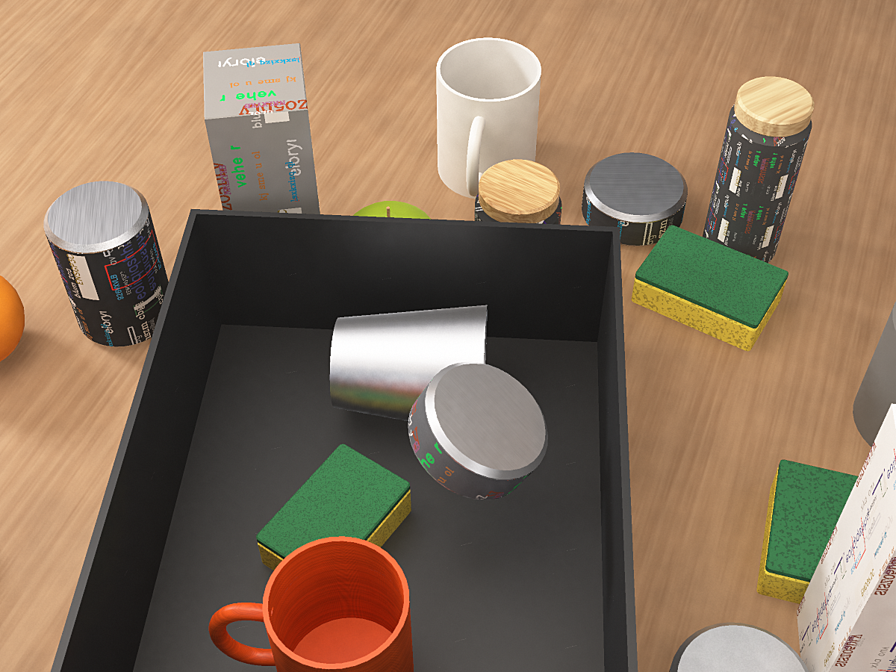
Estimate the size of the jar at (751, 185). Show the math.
Actual size: about 13.8 cm
Edges: (733, 249), (782, 78)
Size in the image = sqrt((782 - 733)^2 + (249 - 78)^2) = 178 px
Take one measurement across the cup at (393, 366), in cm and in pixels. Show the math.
Actual size: about 10.6 cm
Edges: (330, 372), (484, 359)
Size in the image = sqrt((484 - 330)^2 + (372 - 359)^2) = 155 px
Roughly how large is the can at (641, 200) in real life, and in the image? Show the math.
Actual size: about 8.3 cm
Edges: (583, 192), (684, 206)
Size in the image = sqrt((684 - 583)^2 + (206 - 192)^2) = 102 px
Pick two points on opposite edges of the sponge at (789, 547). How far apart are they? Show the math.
Actual size: about 9.3 cm
Edges: (772, 597), (819, 467)
Size in the image = sqrt((819 - 772)^2 + (597 - 467)^2) = 138 px
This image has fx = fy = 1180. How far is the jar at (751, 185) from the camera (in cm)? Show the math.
Depth = focal length * actual size / size in the image = 1180 * 13.8 / 178 = 91.5 cm
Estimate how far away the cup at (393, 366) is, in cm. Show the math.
Depth = focal length * actual size / size in the image = 1180 * 10.6 / 155 = 80.7 cm
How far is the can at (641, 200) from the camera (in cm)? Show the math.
Depth = focal length * actual size / size in the image = 1180 * 8.3 / 102 = 96.0 cm
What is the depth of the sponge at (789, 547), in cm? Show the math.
Depth = focal length * actual size / size in the image = 1180 * 9.3 / 138 = 79.5 cm
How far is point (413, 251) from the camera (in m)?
0.841
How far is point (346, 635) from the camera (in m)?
0.740
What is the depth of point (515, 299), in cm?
87.3
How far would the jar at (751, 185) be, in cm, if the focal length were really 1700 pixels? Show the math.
Depth = focal length * actual size / size in the image = 1700 * 13.8 / 178 = 131.8 cm
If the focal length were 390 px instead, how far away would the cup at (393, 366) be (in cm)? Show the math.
Depth = focal length * actual size / size in the image = 390 * 10.6 / 155 = 26.7 cm
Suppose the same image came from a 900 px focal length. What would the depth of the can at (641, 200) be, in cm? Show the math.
Depth = focal length * actual size / size in the image = 900 * 8.3 / 102 = 73.2 cm
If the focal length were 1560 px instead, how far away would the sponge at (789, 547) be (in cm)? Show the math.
Depth = focal length * actual size / size in the image = 1560 * 9.3 / 138 = 105.1 cm
